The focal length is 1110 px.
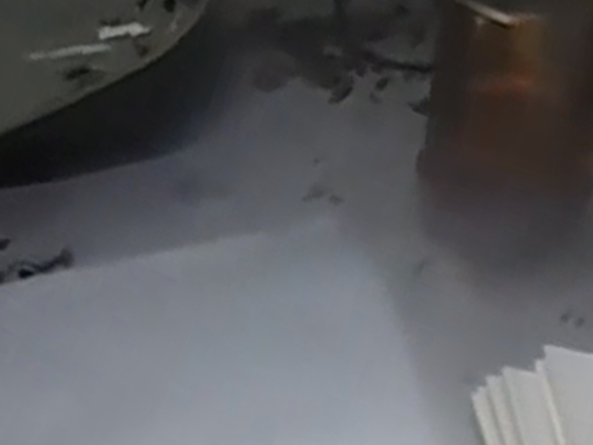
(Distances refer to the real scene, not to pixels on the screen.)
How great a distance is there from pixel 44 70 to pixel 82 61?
0.025 m

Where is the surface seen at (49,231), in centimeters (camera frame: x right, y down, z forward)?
(-13.5, 0.5, 63.3)

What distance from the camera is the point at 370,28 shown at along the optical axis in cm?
75.2

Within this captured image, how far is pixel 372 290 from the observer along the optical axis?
573 millimetres

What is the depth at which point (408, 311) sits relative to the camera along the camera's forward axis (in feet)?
1.843

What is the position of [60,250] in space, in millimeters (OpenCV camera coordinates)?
(-128, 15, 623)

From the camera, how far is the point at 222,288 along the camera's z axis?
574mm

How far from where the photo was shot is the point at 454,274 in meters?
0.591

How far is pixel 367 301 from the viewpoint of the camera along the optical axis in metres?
0.566

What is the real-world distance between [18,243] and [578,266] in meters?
0.308

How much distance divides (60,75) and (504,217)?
30.7 cm

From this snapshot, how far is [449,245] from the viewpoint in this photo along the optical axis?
0.597m

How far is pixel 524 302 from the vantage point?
57.8cm

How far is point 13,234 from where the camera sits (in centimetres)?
63.6

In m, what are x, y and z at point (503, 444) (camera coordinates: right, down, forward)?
(0.094, 0.101, 0.501)
